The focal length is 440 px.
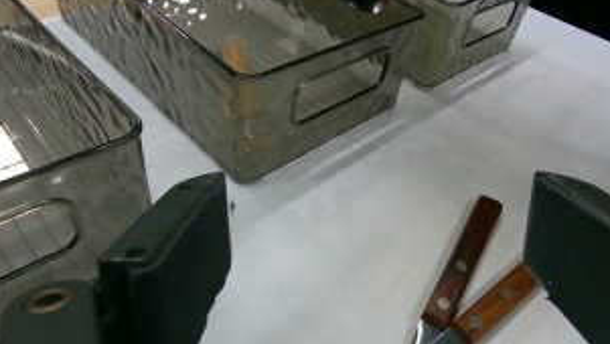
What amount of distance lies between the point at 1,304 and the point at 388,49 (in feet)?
0.778

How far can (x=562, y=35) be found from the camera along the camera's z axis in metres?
0.479

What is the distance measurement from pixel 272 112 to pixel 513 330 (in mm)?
167

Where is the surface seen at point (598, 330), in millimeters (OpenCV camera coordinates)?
(52, 28, 74)

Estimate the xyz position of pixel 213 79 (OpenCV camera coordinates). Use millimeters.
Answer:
(-46, -48, 231)

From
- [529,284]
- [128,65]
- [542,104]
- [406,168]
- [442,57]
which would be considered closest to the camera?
[529,284]

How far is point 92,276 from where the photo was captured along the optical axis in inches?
8.19

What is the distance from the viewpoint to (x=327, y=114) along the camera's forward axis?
276 mm

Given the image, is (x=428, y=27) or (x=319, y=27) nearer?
(x=428, y=27)

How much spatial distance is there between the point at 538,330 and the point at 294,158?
0.550ft

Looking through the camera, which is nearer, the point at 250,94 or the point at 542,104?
the point at 250,94

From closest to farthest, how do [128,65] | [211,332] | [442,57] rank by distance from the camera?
[211,332] < [128,65] < [442,57]

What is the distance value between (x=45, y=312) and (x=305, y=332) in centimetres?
15.5

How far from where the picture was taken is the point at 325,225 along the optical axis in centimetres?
25.1

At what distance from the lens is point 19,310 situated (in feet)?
0.211

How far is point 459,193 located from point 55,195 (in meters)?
0.220

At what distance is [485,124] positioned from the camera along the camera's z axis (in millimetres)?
336

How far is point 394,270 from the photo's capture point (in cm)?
23.2

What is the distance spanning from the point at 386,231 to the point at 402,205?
25 millimetres

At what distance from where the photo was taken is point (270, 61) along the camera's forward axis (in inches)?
14.43

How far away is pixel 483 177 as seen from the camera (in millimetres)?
292

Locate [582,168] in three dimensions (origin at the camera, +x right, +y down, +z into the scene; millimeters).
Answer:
(206, -2, 308)

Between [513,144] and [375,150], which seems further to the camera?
[513,144]
